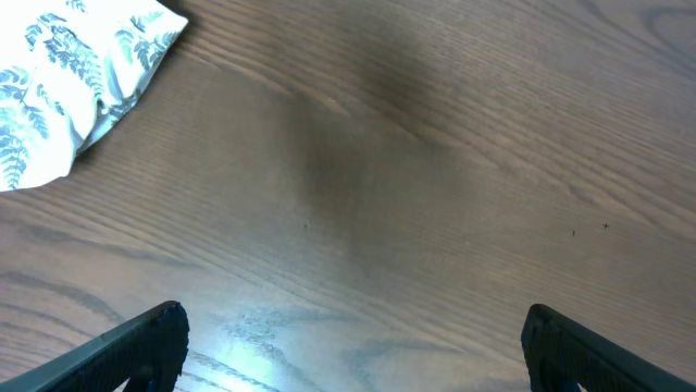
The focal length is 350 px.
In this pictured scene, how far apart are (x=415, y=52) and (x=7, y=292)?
16.93 inches

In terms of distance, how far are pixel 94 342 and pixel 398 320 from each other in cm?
28.3

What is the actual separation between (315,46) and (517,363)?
14.41 inches

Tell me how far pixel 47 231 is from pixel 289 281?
0.213 meters

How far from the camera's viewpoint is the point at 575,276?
352 millimetres

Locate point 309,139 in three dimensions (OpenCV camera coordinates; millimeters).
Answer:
(-40, -55, 343)

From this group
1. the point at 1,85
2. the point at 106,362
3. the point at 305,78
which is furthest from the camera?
the point at 305,78

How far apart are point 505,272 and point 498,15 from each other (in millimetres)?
281

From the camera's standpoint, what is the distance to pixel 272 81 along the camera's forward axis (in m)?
0.348

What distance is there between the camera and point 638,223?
370 mm

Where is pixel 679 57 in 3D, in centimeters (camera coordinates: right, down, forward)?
(38.6, -16.4, 41.2)

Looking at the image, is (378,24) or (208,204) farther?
(378,24)

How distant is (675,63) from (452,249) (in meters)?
0.357

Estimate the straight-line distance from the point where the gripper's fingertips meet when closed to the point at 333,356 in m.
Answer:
0.243

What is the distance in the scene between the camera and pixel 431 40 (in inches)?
14.81

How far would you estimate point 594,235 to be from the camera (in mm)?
362

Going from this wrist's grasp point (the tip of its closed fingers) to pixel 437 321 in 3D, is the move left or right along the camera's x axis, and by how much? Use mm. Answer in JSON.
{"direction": "right", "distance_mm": 82}

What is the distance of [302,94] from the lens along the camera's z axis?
1.146 feet

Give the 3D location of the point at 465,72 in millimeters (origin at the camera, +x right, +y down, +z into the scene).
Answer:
(123, -132, 375)

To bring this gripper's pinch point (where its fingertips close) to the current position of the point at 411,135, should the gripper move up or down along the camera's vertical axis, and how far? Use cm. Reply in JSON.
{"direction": "up", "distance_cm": 9.5}

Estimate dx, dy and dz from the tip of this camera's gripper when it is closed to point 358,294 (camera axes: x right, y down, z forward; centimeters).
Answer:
(0.8, 5.5, 22.9)

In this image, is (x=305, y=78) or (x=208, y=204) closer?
(x=208, y=204)

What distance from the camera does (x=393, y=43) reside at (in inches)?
14.58

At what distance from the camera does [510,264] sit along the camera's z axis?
0.346m

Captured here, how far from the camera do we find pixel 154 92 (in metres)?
0.332

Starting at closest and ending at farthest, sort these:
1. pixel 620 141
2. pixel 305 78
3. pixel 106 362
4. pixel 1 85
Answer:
pixel 106 362, pixel 1 85, pixel 305 78, pixel 620 141

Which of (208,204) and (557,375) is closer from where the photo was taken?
(557,375)
